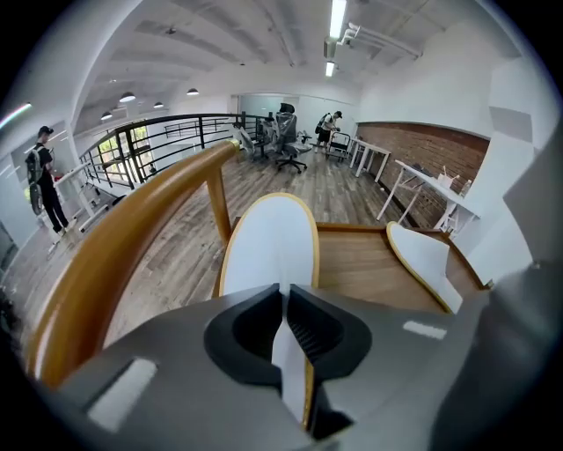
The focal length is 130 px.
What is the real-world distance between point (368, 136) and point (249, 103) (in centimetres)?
528.6

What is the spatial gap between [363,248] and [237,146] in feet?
0.927

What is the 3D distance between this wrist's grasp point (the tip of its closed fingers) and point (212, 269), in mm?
916

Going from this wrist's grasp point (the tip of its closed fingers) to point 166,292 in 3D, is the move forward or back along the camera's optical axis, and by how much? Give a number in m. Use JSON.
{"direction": "forward", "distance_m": 0.528}

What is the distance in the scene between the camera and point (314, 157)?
3.656 meters

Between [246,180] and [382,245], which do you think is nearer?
[382,245]

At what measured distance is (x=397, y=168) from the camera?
6.600ft

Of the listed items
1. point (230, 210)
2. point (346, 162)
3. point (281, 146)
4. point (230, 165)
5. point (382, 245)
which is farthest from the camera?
point (346, 162)

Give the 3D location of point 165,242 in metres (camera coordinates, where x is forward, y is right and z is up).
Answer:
(0.927, -1.016, -0.191)

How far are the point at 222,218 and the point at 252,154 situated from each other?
2.828 metres

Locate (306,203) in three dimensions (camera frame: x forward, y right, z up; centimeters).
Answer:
(162.6, 29.5, 22.1)

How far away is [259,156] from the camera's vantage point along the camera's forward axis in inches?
101.57

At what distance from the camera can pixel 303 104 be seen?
4.258 meters

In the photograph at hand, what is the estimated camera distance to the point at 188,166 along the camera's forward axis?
0.294ft

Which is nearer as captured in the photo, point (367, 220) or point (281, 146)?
point (367, 220)

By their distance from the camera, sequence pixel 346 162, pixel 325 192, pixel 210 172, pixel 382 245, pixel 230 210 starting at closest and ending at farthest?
pixel 210 172, pixel 382 245, pixel 230 210, pixel 325 192, pixel 346 162

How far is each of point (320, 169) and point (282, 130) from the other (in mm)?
1174

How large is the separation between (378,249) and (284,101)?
6.608 metres

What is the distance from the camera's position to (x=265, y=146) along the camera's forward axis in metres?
2.563

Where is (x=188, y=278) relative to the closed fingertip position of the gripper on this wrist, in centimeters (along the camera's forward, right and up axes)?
(63.8, -64.5, -34.0)

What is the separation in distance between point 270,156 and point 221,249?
9.319ft

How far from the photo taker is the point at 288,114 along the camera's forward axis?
208.7 cm

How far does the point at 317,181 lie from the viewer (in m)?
2.201

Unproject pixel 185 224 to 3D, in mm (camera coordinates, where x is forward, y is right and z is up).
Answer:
(1117, -944, -33)

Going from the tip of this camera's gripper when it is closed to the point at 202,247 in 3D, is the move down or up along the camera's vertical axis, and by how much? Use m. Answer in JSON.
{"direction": "down", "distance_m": 0.163}

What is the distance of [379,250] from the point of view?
0.221m

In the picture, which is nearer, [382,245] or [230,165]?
[382,245]
